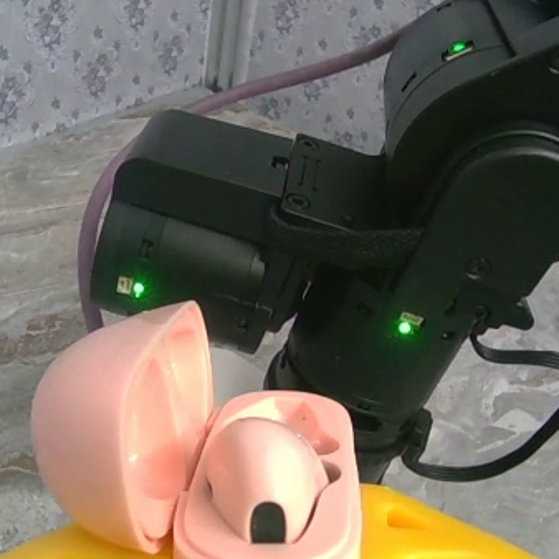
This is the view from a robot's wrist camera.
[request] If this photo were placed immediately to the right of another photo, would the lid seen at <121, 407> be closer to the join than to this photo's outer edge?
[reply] yes
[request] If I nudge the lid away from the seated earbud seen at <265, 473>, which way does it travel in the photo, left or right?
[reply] left
